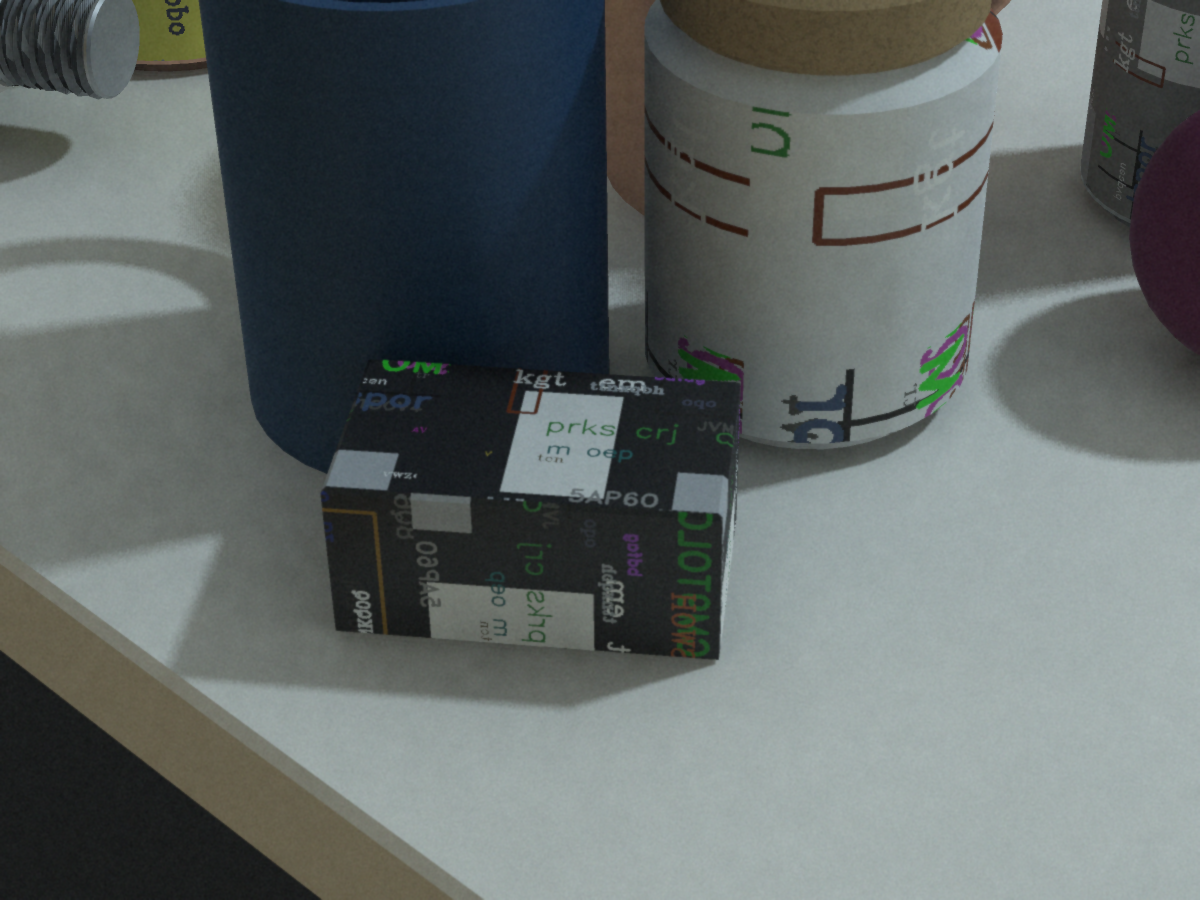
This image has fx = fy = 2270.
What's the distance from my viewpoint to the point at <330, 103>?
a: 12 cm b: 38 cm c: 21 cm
b
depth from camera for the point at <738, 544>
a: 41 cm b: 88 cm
a
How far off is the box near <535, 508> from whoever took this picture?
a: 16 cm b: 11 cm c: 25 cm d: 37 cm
d
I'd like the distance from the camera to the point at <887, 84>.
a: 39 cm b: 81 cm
a
